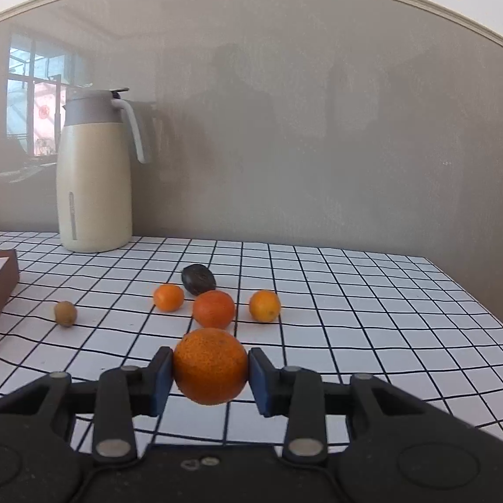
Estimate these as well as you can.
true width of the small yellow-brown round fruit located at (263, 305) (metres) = 0.033
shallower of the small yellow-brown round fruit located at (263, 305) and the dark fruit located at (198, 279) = small yellow-brown round fruit
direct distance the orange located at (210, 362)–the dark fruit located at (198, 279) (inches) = 10.2
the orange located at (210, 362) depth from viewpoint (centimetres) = 12.9
